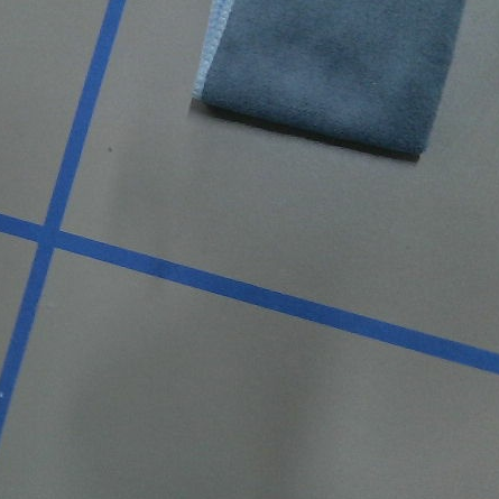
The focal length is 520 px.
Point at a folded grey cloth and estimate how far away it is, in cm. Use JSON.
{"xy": [335, 44], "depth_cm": 27.0}
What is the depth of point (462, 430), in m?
0.258
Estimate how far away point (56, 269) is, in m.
0.291
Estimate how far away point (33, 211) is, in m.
0.296
